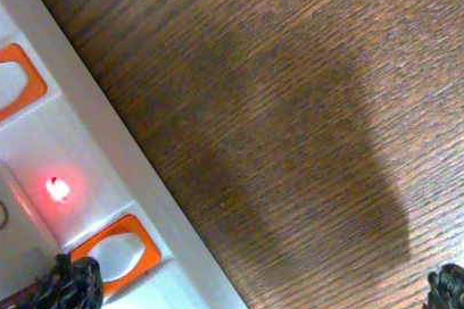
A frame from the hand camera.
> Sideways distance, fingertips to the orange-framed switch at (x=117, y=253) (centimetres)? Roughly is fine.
left: 4 centimetres
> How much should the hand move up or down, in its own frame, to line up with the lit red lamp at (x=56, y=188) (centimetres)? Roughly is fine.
up: 2 centimetres
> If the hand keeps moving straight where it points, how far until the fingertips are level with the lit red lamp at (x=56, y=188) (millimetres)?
11 millimetres
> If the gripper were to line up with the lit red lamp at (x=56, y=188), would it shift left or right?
left
